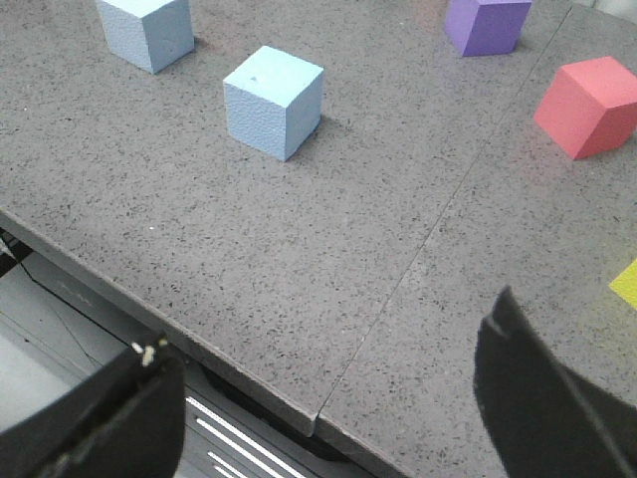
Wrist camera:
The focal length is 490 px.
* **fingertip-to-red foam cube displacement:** Right: 228mm, then up: 16mm, then forward: 336mm
